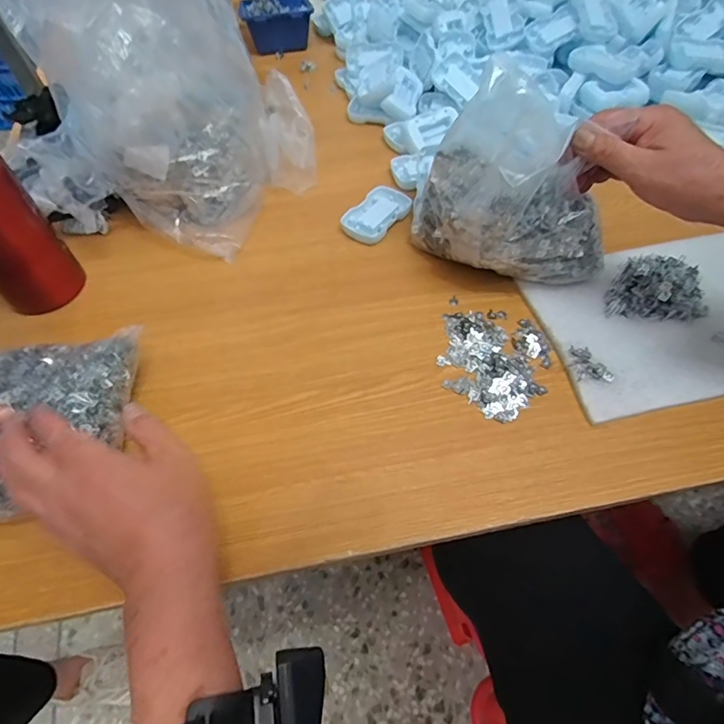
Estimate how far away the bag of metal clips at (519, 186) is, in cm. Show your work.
Endpoints: (506, 57), (506, 275)
Real size ≈ 20.6 cm
Size in pixels = 275 − 57 = 218 px
Focal length ≈ 470 px
Distance = focal length × real size ÷ size in pixels = 470 × 20.6 ÷ 218 = 44.4 cm
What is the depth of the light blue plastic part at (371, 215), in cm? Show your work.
Endpoints: (351, 238), (400, 191)
Real size ≈ 8.3 cm
Size in pixels = √((400 − 351)² + (238 − 191)²) = 68 px
Distance = focal length × real size ÷ size in pixels = 470 × 8.3 ÷ 68 = 57.4 cm
